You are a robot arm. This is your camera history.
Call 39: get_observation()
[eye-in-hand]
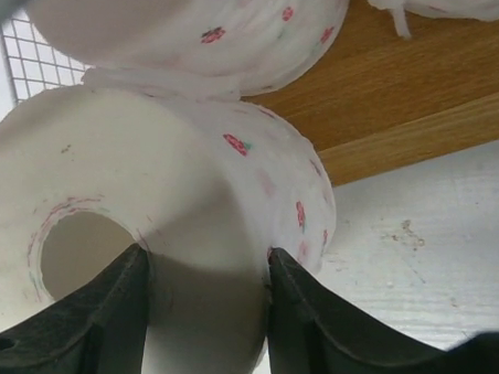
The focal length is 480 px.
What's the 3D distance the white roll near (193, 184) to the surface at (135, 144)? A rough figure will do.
Straight line: 2 centimeters.
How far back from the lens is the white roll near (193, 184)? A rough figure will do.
It's 12 centimeters away.
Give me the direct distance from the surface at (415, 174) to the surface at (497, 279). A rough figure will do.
roughly 6 centimeters
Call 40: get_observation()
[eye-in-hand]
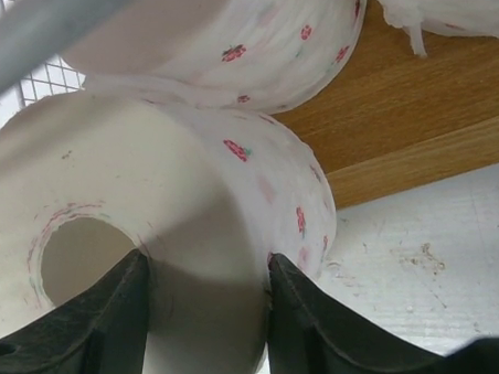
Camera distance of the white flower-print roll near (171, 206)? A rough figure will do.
Close to 13 centimeters.
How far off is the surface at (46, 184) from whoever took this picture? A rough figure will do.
It's about 14 centimeters away.
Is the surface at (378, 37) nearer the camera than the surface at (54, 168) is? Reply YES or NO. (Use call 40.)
NO
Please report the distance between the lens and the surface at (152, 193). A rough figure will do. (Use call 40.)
Its depth is about 13 centimeters.
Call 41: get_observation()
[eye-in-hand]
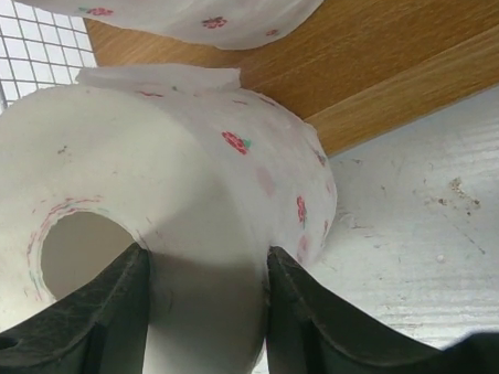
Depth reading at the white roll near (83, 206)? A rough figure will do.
It's 14 centimeters away.
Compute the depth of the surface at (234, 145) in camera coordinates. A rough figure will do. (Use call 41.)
Maybe 14 centimeters.
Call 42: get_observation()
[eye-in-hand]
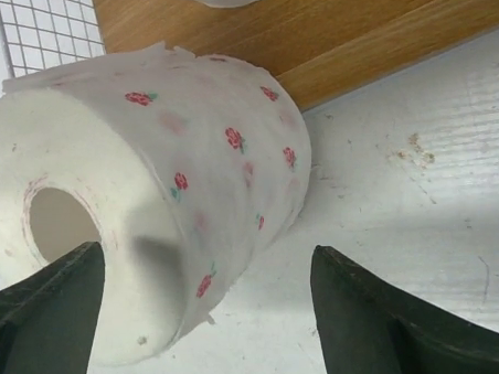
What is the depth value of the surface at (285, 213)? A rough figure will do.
The camera is 23 centimeters from the surface at (285, 213).
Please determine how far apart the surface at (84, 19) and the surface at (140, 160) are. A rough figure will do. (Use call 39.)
Roughly 8 centimeters.
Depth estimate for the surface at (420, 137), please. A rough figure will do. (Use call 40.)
Approximately 23 centimeters.
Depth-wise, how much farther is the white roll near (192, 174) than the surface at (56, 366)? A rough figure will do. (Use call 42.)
Just about 6 centimeters.
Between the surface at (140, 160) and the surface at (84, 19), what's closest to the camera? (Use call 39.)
The surface at (140, 160) is the nearer one.
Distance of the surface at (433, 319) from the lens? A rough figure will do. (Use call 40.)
24 centimeters, roughly.
